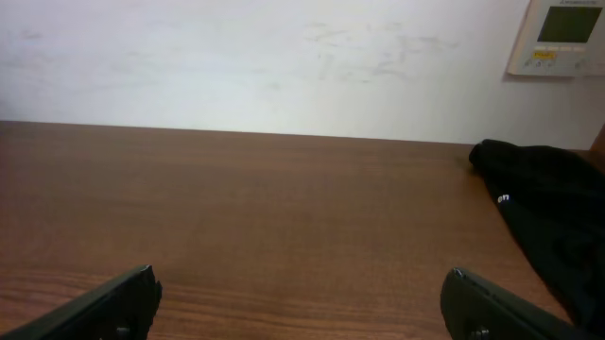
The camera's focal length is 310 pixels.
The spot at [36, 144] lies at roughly 56 cm from the camera.
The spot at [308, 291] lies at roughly 30 cm from the camera.
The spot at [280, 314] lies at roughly 27 cm from the camera.
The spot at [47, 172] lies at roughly 48 cm from the camera.
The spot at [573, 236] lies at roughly 36 cm from the camera.
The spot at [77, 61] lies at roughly 59 cm from the camera.
